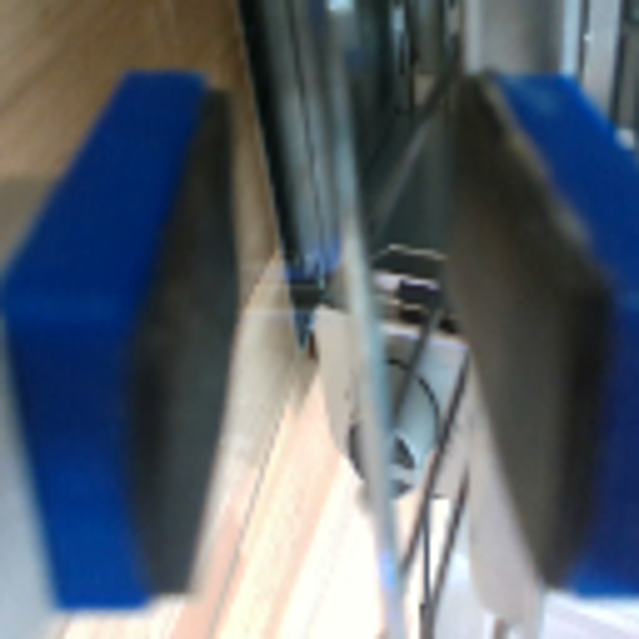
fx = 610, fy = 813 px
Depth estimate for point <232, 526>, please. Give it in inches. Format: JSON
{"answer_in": 9.5}

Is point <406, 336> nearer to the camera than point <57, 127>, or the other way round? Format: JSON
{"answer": "point <57, 127>"}

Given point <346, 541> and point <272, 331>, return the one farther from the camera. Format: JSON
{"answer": "point <346, 541>"}

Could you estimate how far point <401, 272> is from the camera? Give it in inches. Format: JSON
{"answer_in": 9.6}

